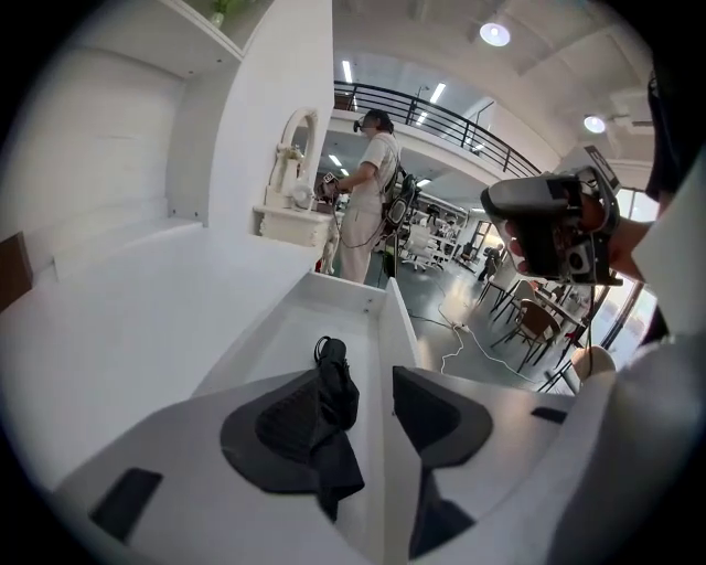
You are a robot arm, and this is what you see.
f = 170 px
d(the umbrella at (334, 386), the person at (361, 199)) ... 121.8 centimetres
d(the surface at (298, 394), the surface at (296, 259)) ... 30.2 centimetres
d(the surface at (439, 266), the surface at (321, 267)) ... 328.9 centimetres
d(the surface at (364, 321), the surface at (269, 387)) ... 34.2 centimetres
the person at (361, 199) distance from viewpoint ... 114.9 centimetres
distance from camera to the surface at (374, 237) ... 130.4 centimetres
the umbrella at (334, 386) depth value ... 21.1 centimetres
